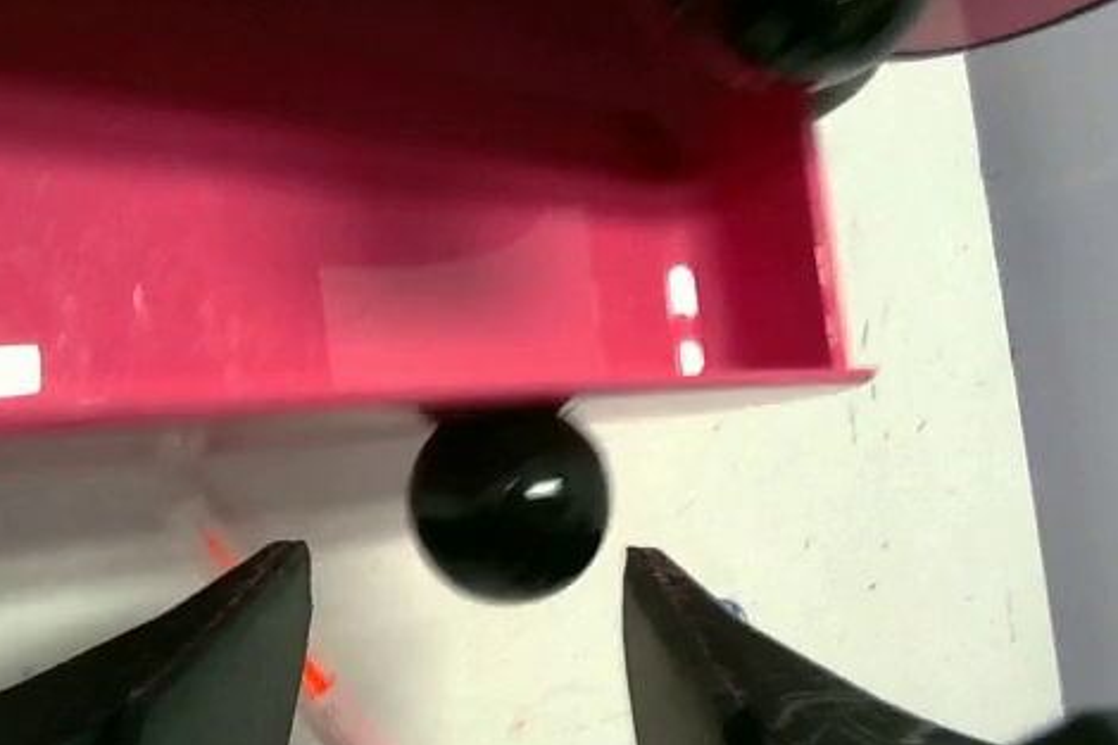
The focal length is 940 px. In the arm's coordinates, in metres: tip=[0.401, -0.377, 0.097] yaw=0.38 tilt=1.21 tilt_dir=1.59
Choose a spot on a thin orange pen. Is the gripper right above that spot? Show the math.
Thin orange pen: at (336, 715)
Going straight down, the gripper lands at: (462, 566)
Offset right in the picture ≈ 0.029 m, after correcting for the viewing angle (in raw pixels, the point is left of the landing spot)
Offset up in the picture ≈ -0.030 m
Picture right, in the arm's axes = (cos(yaw), sin(yaw)) = (cos(0.38), sin(0.38)) = (0.929, 0.371)
Picture up, in the arm's axes = (-sin(yaw), cos(yaw)) = (-0.371, 0.929)
Move = offset right × picture right + offset up × picture up = 0.029 × (0.929, 0.371) + (-0.030) × (-0.371, 0.929) = (0.038, -0.017) m
Target = tip + move = (0.401, -0.377) + (0.038, -0.017) = (0.439, -0.394) m
Distance to move = √(0.038² + (-0.017)²) = 0.042 m
Lined up (within 0.02 m)? 0.042 ≥ 0.02, so no
